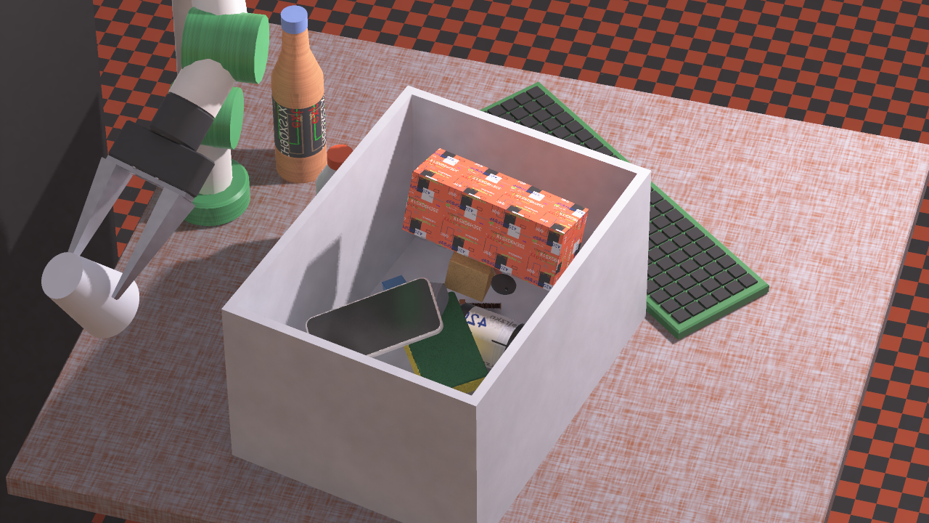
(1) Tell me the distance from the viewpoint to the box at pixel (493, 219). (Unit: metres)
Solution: approximately 3.93 meters
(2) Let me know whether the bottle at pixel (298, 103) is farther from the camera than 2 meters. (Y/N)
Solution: Y
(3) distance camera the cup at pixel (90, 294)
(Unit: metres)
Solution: approximately 3.70 meters
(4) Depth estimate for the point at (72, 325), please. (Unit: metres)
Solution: approximately 4.76 meters
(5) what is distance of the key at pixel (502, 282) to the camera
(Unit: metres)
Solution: approximately 3.95 meters
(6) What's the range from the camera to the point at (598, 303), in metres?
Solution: approximately 3.98 meters
